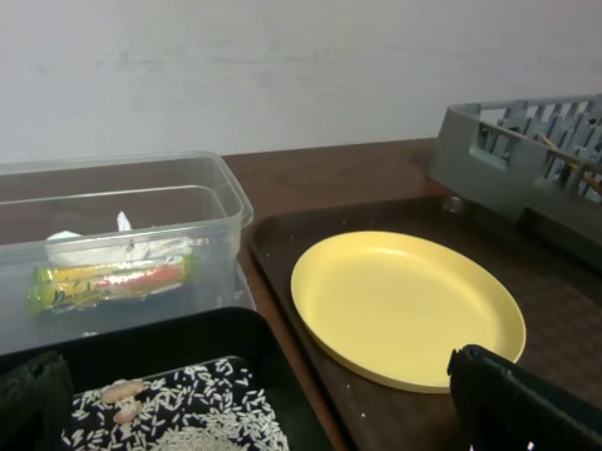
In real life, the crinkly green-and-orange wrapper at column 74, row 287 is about 9.6 centimetres long.
